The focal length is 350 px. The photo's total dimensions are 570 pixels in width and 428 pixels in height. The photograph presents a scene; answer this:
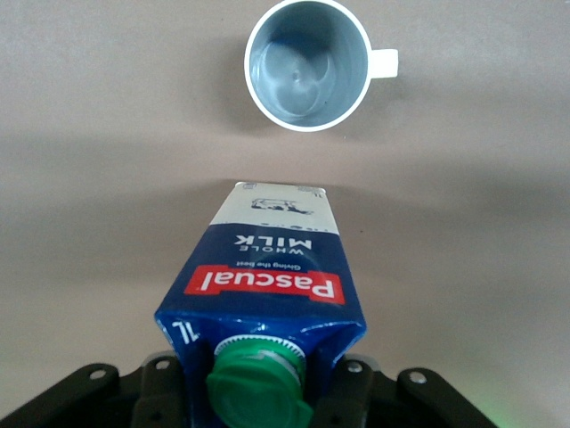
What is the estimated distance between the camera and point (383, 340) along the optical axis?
0.409 m

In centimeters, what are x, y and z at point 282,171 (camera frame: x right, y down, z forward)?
(-0.5, -4.5, 33.6)

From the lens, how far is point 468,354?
0.423 meters

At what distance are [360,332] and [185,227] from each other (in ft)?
0.890

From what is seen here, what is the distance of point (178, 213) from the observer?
34.5 cm

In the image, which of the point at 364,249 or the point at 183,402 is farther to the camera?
the point at 364,249

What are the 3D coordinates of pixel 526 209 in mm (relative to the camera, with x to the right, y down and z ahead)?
(254, -9, 364)

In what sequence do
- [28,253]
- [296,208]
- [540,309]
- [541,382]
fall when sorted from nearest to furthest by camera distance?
[296,208] < [28,253] < [540,309] < [541,382]

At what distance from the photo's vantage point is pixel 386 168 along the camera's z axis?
34.1cm

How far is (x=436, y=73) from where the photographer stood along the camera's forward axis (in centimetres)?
31.5

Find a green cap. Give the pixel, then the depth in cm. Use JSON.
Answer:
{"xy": [256, 389], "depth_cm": 10.5}

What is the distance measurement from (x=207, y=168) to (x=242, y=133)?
1.89 inches

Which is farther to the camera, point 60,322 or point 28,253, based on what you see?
point 60,322

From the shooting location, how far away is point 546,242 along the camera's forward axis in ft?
1.240

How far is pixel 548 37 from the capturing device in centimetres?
31.1

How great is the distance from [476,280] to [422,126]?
0.620ft

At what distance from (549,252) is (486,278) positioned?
7.4 cm

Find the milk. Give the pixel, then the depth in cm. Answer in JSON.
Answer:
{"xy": [272, 277], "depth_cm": 13.1}

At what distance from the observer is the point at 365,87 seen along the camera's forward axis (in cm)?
22.5
